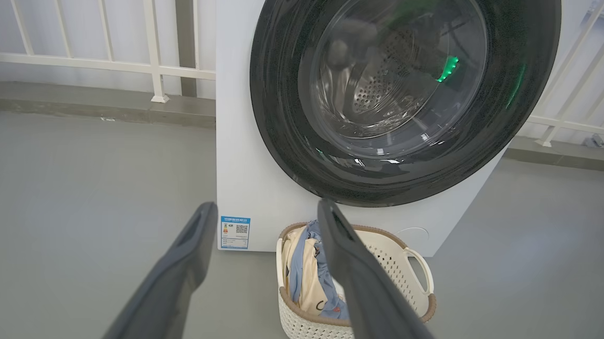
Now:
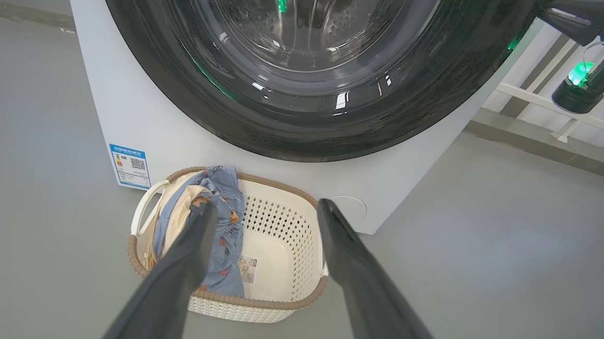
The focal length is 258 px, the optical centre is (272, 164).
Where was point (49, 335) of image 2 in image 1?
out of view
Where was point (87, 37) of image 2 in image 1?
[224, 137]
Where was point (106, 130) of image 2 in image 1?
[223, 206]
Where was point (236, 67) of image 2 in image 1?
[332, 144]
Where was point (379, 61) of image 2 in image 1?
[433, 125]
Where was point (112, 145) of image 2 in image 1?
[223, 217]
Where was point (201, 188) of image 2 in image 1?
[314, 240]
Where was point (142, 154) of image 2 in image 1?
[248, 220]
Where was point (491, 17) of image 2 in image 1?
[511, 93]
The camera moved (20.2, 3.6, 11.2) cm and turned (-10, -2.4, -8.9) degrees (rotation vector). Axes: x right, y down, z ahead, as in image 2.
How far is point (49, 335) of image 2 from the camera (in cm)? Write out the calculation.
Same point in image 1: out of view, so can't triangulate
Depth by eye ≈ 35.9 cm
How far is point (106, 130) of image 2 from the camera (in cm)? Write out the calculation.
Same point in image 1: (223, 206)
Lens distortion: small
With the camera's turn undone = (223, 206) rotated by (10, 2.4, 8.9) degrees = (232, 154)
Disparity in x = 232 − 106 = 126 px
Pixels from centre = 232 − 272 = -40 px
Depth = (focal length × move right − pixels from centre × move ahead) / disparity = (258 × 20.2 − (-40) × 11.2) / 126 = (5211.6 − (-448)) / 126 = 5659.6 / 126 = 44.9 cm
